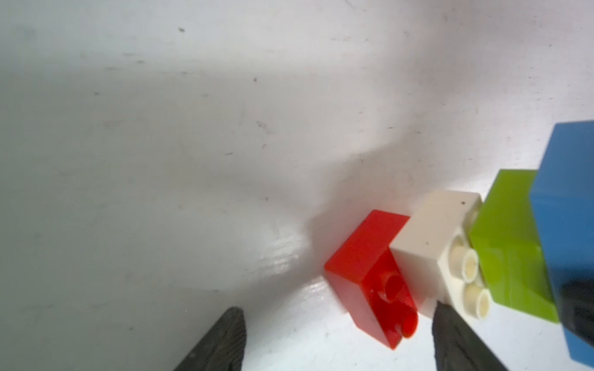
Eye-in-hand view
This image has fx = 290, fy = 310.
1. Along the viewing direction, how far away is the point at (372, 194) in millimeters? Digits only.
114
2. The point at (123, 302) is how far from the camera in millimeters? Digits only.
91
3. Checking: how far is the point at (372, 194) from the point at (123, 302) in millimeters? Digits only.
83
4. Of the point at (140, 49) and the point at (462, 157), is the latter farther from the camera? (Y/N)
Y
